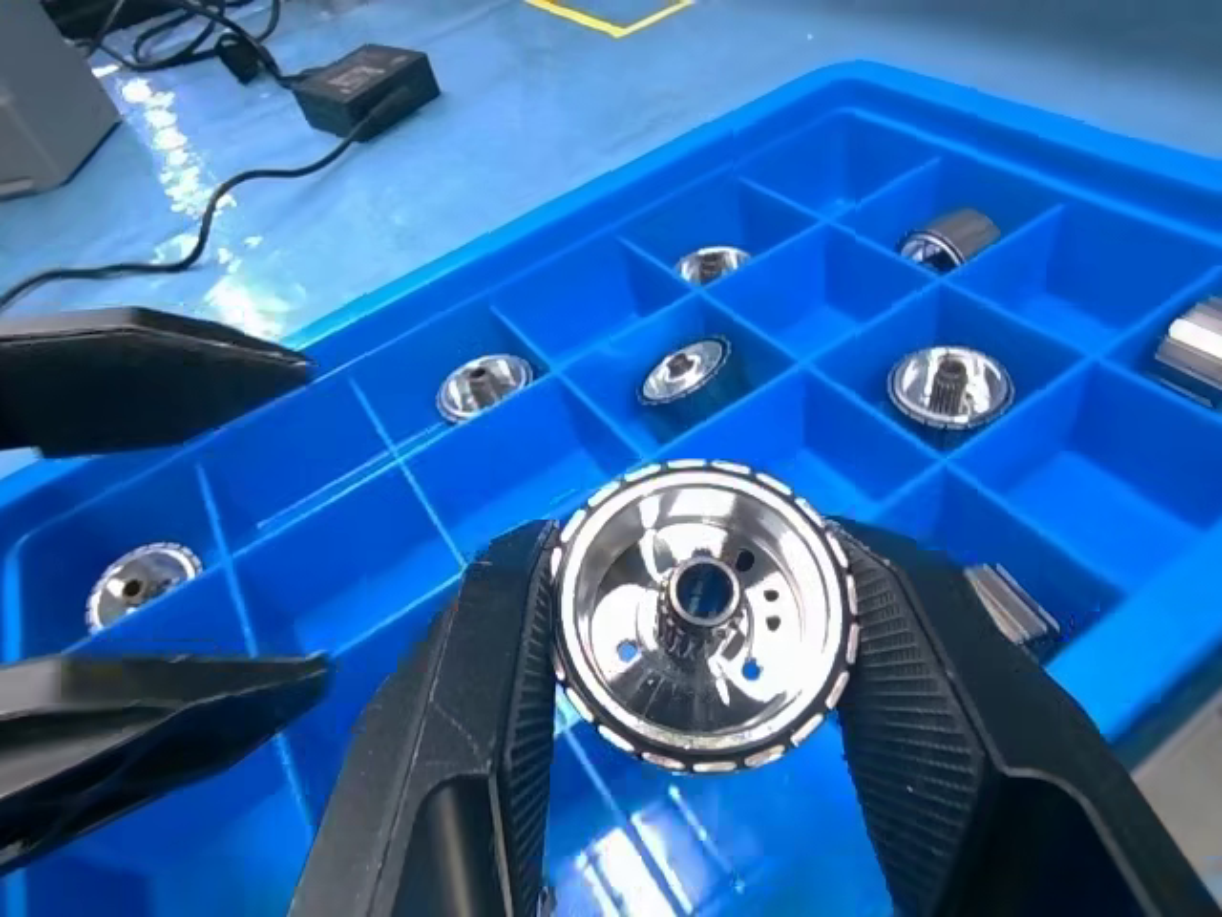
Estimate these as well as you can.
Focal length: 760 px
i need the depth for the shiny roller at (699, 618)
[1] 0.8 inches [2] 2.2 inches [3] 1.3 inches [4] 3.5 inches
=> 4
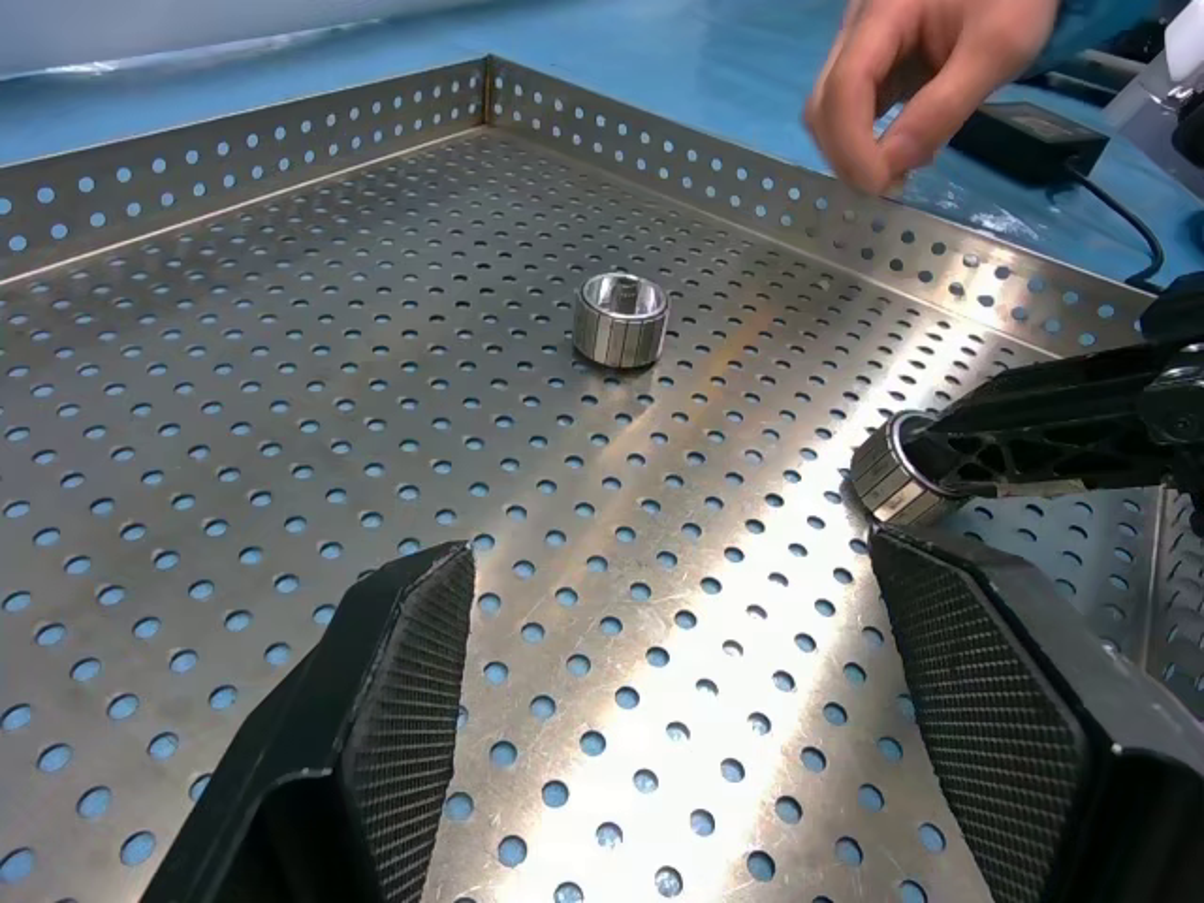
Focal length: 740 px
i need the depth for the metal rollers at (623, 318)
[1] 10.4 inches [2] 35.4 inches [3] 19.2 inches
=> 1
